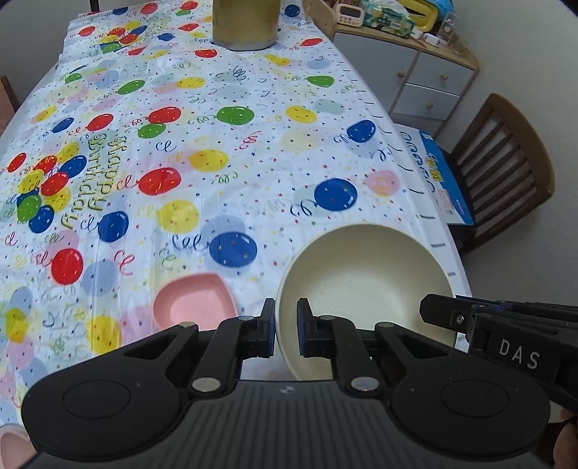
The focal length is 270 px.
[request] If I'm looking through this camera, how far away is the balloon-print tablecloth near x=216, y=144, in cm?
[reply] Approximately 31.9 cm
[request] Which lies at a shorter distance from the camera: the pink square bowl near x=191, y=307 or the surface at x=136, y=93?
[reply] The pink square bowl near x=191, y=307
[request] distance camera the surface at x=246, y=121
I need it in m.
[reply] Approximately 0.344 m
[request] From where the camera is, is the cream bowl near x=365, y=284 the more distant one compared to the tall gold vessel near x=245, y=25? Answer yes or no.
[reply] No
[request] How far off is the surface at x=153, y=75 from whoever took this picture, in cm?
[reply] Approximately 38.6 cm
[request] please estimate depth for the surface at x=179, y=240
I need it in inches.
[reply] Approximately 10.1 in
